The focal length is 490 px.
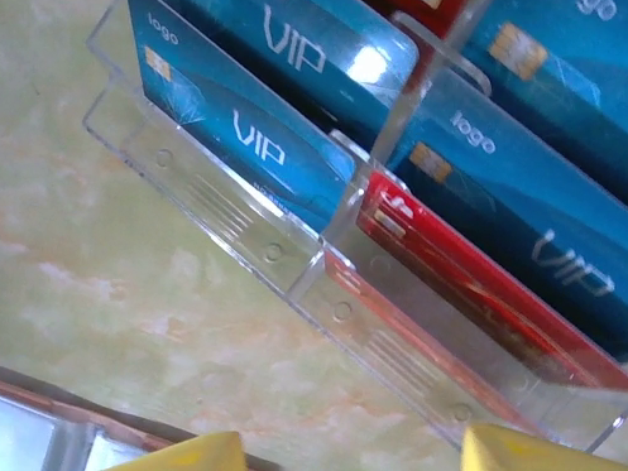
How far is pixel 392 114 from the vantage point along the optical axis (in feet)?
0.411

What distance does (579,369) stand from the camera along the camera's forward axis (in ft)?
0.436

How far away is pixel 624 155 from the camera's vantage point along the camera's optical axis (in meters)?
0.103

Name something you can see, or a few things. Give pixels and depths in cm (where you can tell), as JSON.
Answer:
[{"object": "clear rack", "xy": [316, 270]}, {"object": "credit cards", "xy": [253, 143], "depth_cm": 16.1}]

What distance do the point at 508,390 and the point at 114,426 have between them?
0.539 feet

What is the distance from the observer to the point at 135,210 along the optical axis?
215mm

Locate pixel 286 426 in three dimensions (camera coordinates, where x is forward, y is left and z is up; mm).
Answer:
(199, 11, -78)

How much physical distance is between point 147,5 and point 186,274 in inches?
4.11

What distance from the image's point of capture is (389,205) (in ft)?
0.458

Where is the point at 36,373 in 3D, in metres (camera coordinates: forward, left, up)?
(0.217, 0.121, -0.060)

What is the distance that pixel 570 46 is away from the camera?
0.320 feet

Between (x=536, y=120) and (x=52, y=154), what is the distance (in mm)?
199

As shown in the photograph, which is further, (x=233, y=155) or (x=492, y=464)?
(x=233, y=155)

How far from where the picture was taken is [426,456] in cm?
19.0

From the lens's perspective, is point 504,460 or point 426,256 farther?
point 426,256

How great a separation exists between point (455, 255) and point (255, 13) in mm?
84

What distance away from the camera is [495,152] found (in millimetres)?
112

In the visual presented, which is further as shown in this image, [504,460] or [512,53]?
[512,53]
